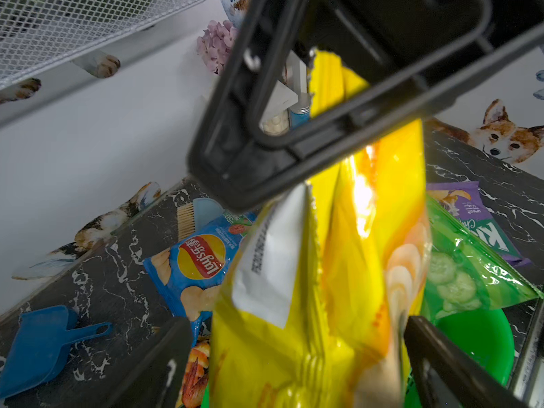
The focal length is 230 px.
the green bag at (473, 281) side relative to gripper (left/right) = right
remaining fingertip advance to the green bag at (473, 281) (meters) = 0.127
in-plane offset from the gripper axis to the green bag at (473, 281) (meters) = 0.196 to the right and 0.105 down
